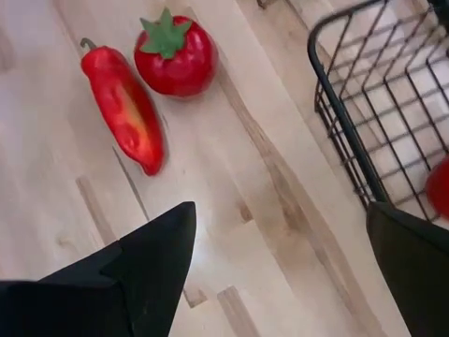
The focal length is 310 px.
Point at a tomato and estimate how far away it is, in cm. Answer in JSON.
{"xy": [175, 52], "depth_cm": 23.8}
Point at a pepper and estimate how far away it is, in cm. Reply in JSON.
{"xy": [125, 106], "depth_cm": 26.2}
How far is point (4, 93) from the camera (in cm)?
29.2
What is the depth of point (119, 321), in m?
0.059
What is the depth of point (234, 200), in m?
0.286
